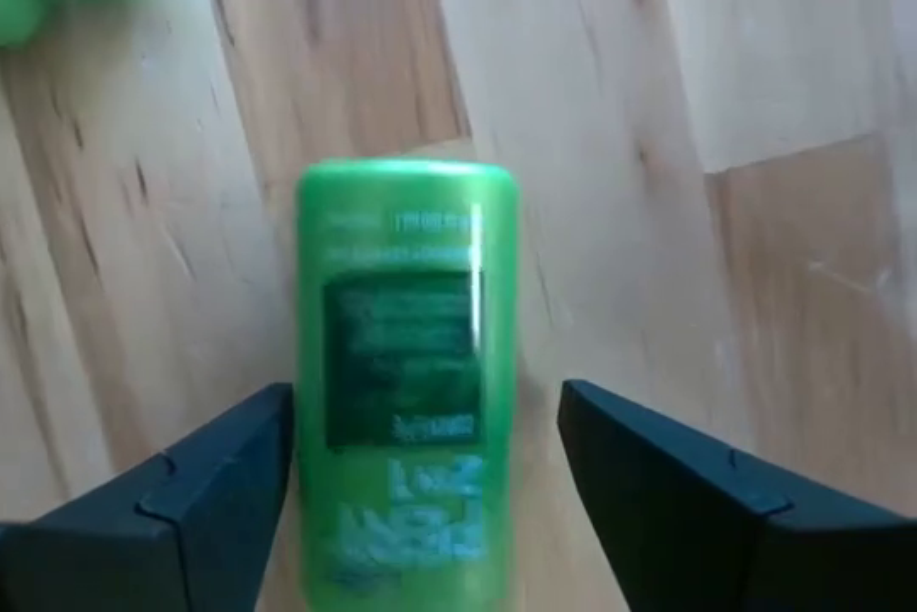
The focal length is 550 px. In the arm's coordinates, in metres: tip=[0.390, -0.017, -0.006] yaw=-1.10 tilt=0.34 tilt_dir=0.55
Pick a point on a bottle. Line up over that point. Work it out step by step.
Bottle: at (405, 374)
Going straight down, the gripper lands at: (438, 398)
Gap right in the image ~ -0.007 m
Gap up in the image ~ 0.008 m
Image right, in the arm's axes = (cos(yaw), sin(yaw)) = (cos(-1.10), sin(-1.10)) = (0.454, -0.891)
Image up, in the arm's axes = (-sin(yaw), cos(yaw)) = (0.891, 0.454)
Move = gap right * image right + gap up * image up = -0.007 * (0.454, -0.891) + 0.008 * (0.891, 0.454) = (0.004, 0.010) m
Goal = tip + move = (0.390, -0.017) + (0.004, 0.010) = (0.394, -0.007) m
Distance to move = sqrt(0.004**2 + 0.010**2) = 0.011 m
Lined up already (within 0.02 m)? 0.011 < 0.02, so yes
